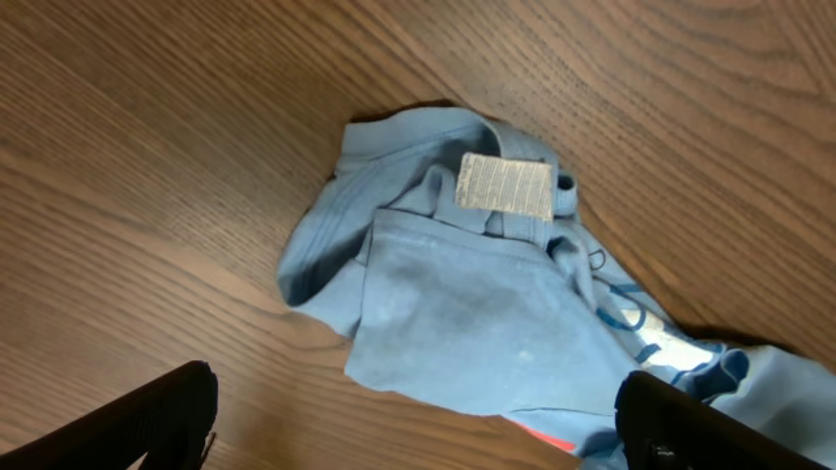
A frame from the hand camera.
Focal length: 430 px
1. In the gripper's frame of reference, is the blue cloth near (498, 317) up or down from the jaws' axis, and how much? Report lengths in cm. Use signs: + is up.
-6.7
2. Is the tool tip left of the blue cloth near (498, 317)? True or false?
true
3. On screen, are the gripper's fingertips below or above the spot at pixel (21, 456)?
above
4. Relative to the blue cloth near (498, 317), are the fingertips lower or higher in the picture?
lower
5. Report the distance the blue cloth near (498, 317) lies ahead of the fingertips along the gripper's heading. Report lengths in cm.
11.4
